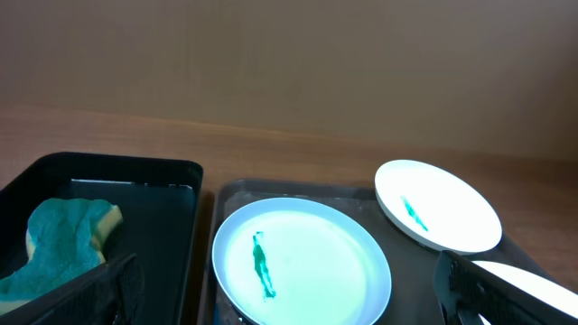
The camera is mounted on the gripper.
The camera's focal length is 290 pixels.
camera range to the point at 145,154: 0.453 m
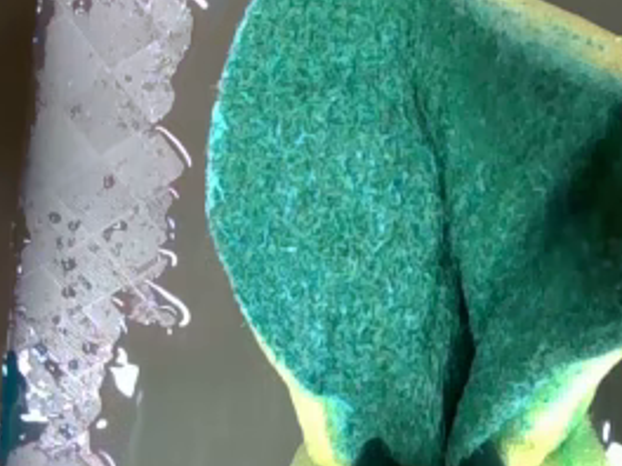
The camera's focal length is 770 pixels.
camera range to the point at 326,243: 0.097 m
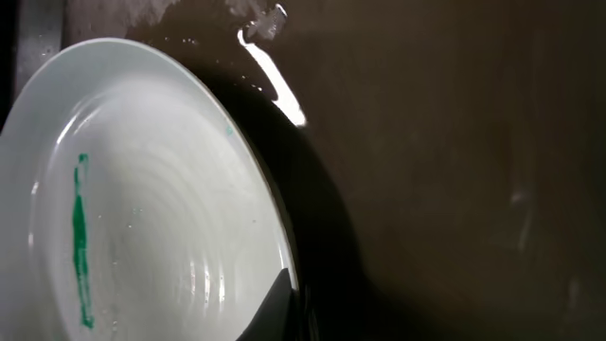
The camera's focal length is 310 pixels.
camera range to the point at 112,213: 0.133 m
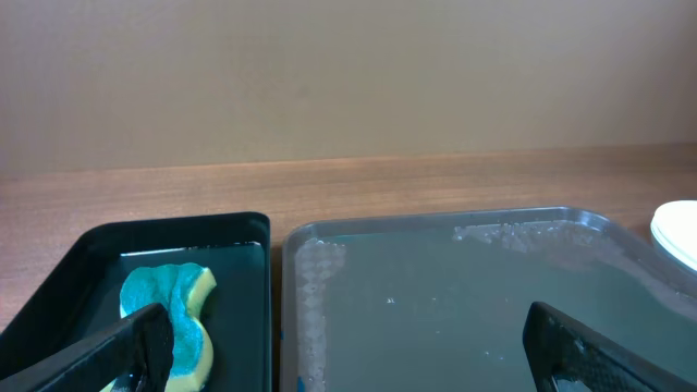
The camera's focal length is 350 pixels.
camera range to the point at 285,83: 0.547 m
